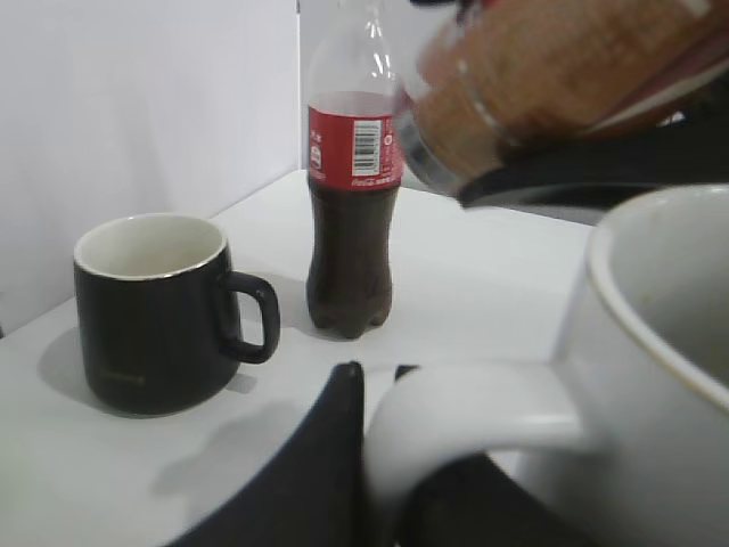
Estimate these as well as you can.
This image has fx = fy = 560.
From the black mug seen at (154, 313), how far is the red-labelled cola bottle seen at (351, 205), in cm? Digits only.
13
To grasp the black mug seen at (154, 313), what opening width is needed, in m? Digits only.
0.11
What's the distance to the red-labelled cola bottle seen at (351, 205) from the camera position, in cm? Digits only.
35
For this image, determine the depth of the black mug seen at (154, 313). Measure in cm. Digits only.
29
